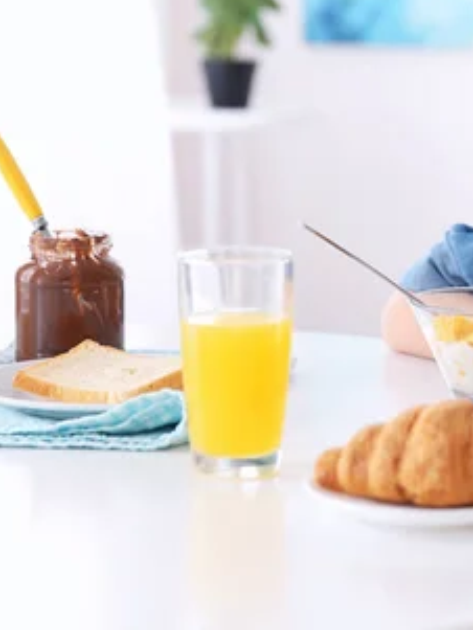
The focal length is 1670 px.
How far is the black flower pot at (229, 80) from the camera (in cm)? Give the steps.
Edge pixels: (202, 69), (256, 69)
Actual size ~ 11.3 cm
Size in pixels = 256 - 202 = 54 px
Distance from the camera = focal length * actual size / size in pixels = 1670 * 11.3 / 54 = 349.5 cm
